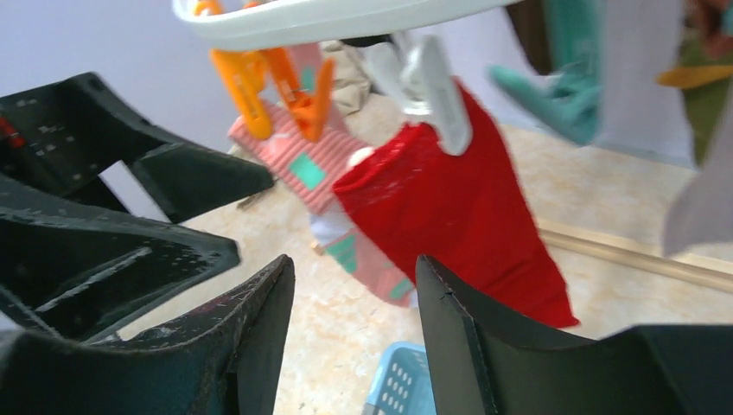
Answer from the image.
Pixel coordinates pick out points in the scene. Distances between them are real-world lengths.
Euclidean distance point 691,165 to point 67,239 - 64 centimeters
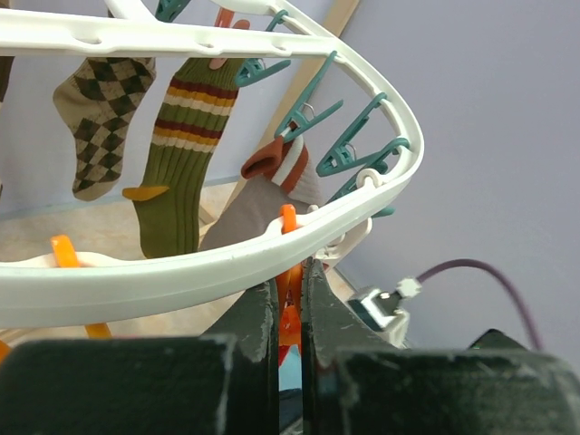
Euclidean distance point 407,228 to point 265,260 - 69 centimeters
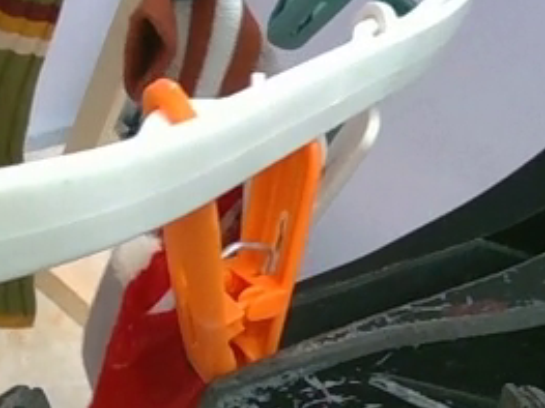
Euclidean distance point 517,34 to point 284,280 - 57 centimeters
